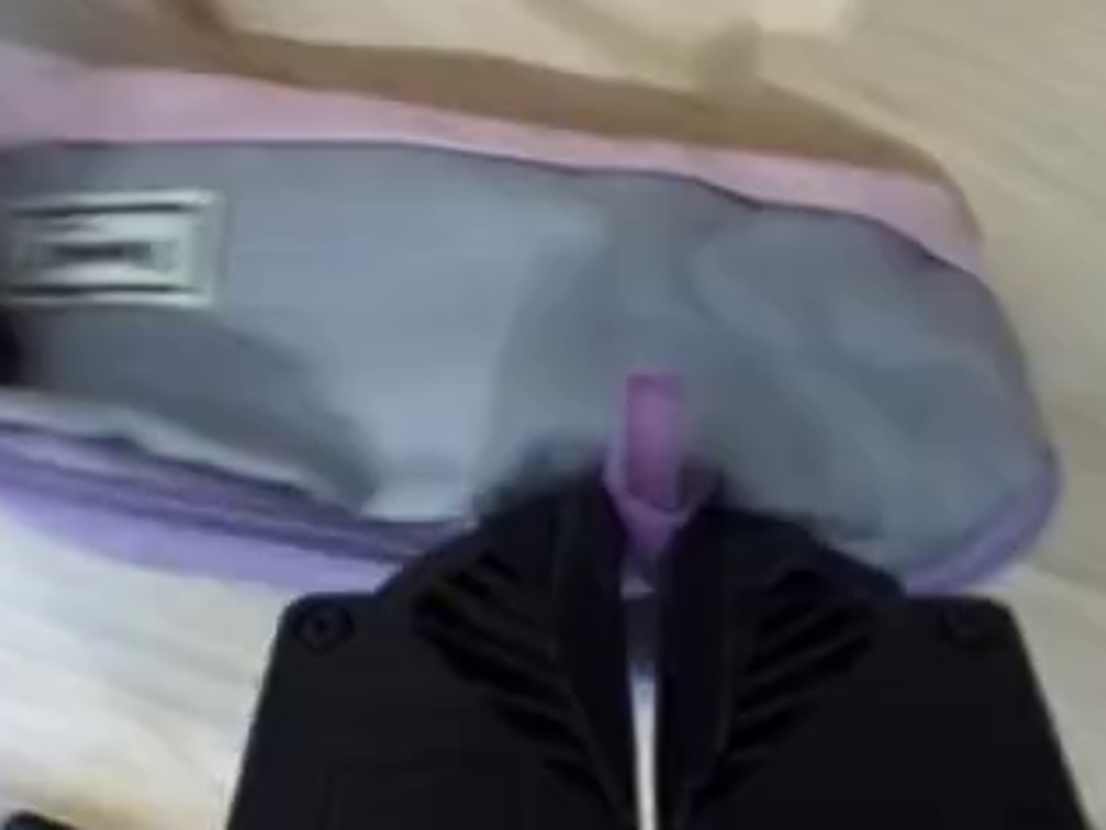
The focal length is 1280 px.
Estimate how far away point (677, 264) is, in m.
0.23
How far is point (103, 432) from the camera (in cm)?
21.0
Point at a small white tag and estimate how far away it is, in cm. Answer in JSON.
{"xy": [110, 246], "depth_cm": 22.3}
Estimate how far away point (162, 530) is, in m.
0.21
